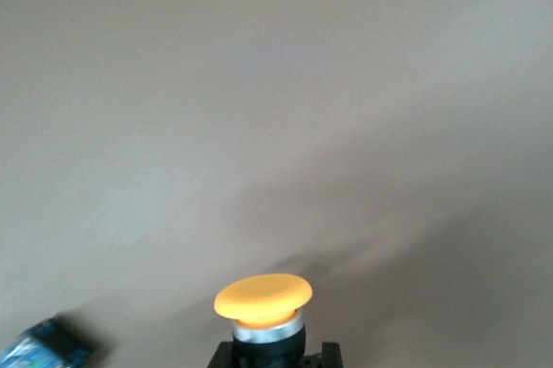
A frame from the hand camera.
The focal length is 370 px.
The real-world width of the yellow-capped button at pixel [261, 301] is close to 3.7 cm.
